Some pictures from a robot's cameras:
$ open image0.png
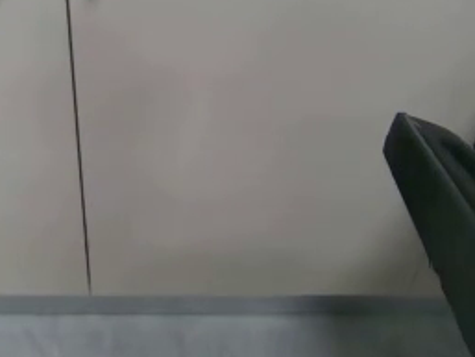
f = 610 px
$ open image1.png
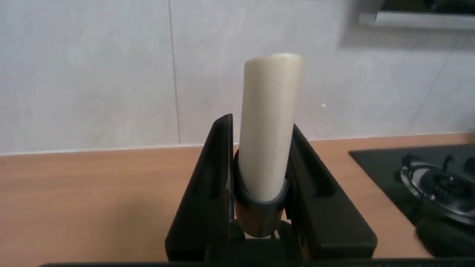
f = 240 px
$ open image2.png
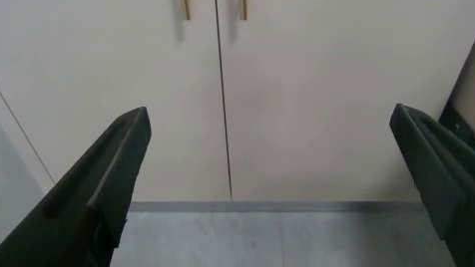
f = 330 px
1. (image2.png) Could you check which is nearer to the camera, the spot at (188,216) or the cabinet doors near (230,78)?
the cabinet doors near (230,78)
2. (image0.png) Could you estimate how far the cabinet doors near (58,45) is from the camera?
~52.6 centimetres
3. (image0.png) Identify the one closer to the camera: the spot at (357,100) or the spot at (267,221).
the spot at (357,100)
